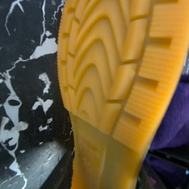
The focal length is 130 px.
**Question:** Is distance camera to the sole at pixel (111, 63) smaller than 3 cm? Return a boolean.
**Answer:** false

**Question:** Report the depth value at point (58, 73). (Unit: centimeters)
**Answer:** 10.2

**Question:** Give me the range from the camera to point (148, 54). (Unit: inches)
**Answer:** 2.0

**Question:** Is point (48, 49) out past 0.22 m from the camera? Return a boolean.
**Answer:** false

